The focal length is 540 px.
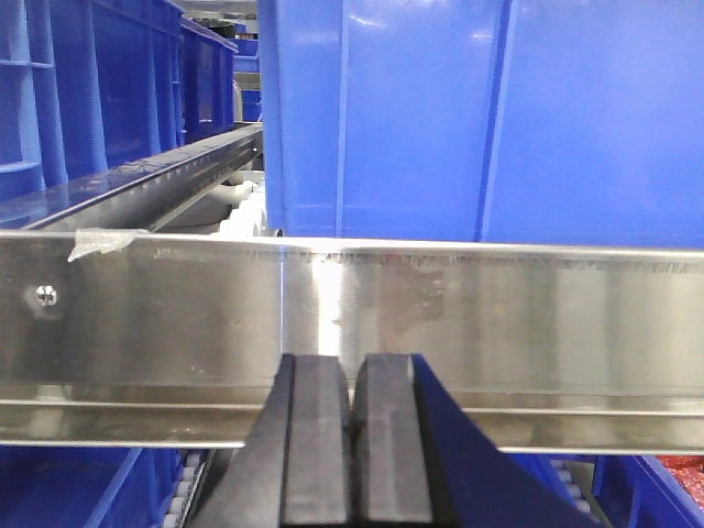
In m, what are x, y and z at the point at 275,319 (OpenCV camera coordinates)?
(-0.033, 0.032, 0.235)

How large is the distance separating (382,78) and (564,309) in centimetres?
13.0

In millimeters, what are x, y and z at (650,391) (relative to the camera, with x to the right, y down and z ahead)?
(135, 65, 248)

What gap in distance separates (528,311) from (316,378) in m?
0.164

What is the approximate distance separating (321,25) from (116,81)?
0.867ft

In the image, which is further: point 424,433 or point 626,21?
point 626,21

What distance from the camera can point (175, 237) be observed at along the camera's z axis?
0.753 ft

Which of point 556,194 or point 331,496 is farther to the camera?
point 556,194

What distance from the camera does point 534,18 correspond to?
0.235m

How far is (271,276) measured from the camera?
23.6cm

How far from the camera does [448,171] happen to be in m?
0.248

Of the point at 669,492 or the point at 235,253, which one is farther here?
the point at 669,492

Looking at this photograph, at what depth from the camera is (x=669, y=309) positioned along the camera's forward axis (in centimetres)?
24.8

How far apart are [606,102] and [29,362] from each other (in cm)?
27.0

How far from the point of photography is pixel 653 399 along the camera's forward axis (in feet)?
0.817

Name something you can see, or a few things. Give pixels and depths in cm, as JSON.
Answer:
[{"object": "large blue bin", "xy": [484, 121], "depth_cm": 24.4}]

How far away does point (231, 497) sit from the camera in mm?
74

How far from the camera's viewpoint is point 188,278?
22.8 cm
